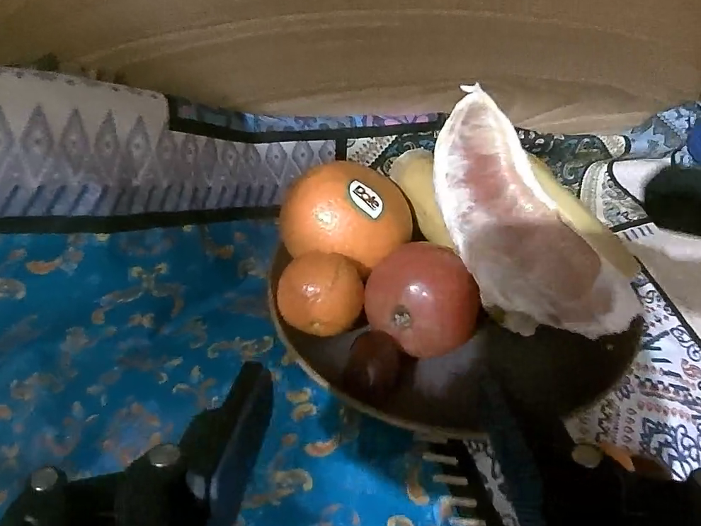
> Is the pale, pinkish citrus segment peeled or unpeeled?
The citrus segment is peeled.
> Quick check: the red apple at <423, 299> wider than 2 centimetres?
yep
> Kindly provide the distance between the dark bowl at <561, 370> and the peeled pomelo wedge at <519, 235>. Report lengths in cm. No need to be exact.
7
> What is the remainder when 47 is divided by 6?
The remainder is 5.
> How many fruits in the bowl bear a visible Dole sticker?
One fruit in the bowl bears a visible Dole sticker.
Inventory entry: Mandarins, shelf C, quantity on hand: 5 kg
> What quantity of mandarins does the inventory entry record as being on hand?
5 kg
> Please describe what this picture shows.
The picture shows a dark bowl of assorted fruit resting on patterned fabric, with the dark jaws of a gripper visible at the lower edge.
